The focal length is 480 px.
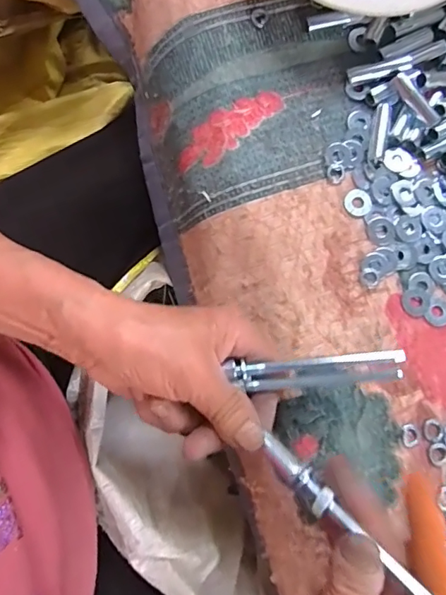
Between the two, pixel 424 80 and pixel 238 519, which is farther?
pixel 238 519

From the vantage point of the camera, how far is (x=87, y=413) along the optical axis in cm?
38.6

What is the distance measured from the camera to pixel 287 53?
328 mm

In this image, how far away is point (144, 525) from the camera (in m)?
0.403

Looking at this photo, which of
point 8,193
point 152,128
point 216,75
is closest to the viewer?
point 216,75

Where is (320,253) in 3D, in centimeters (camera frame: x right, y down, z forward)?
(6.5, -3.3, 33.1)

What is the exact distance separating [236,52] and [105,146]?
0.563 ft

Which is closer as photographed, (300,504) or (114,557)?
(300,504)

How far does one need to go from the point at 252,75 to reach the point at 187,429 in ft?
0.770

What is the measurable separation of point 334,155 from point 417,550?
0.753 ft

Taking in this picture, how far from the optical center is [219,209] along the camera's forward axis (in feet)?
1.090

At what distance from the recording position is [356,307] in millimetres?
336

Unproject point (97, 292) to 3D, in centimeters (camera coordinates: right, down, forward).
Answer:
(-7.3, -0.5, 27.7)

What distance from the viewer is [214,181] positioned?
1.073ft

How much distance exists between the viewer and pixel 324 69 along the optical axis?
33.1 cm

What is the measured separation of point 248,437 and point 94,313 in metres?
0.108

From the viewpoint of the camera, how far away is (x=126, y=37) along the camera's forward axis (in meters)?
0.372

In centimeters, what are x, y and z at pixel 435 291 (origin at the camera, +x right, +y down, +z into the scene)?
(14.3, -0.8, 34.0)

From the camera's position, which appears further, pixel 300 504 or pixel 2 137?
pixel 2 137

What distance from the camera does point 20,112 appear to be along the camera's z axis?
65.8 cm

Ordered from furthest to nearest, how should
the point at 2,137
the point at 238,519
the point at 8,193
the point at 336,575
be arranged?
the point at 2,137, the point at 238,519, the point at 8,193, the point at 336,575

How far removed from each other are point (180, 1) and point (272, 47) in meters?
0.074

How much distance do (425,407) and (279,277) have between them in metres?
0.127
